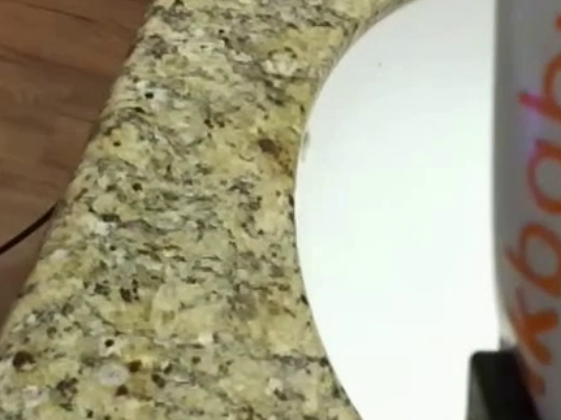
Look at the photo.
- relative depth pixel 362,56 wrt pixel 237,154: 10.4 cm.
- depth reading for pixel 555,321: 12.5 cm.
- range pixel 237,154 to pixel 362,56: 14.0 cm.
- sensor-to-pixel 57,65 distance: 170.0 cm.
